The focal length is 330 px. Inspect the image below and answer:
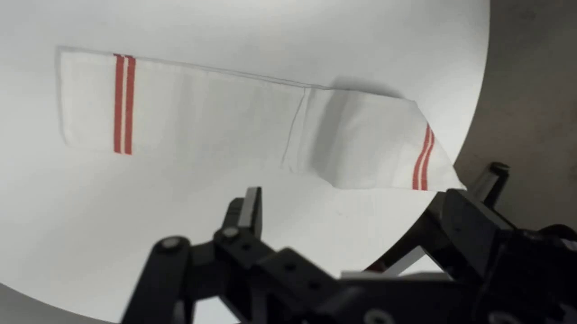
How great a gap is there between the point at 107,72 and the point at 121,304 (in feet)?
1.32

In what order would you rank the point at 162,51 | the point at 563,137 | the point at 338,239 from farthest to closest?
the point at 563,137 > the point at 338,239 > the point at 162,51

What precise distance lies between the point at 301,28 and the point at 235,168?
0.750 ft

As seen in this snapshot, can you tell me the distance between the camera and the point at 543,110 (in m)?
1.28

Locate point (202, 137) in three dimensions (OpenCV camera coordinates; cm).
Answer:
(-12.6, -3.8, 48.7)

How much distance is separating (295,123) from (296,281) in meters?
0.42

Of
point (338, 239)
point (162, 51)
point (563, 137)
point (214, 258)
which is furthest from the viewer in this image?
point (563, 137)

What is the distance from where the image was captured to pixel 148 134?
48.8 centimetres

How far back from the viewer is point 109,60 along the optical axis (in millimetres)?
448

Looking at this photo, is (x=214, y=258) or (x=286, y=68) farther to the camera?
(x=286, y=68)

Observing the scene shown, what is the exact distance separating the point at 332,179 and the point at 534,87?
1.16 m

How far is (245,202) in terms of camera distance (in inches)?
5.67

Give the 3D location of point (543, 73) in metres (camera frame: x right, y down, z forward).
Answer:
(0.948, -0.331, 1.229)

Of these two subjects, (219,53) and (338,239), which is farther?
(338,239)

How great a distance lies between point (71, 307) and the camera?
58.3cm

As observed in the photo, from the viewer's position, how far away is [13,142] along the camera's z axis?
1.555ft

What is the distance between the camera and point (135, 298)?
0.285ft

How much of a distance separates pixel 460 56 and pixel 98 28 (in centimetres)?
50.6

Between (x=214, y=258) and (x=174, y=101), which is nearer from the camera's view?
(x=214, y=258)

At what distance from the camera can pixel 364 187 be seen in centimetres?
50.6

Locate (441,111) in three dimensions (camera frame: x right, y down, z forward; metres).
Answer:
(0.235, -0.079, 0.508)

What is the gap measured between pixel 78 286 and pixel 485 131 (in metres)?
1.38

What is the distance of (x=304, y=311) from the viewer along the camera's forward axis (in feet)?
0.27
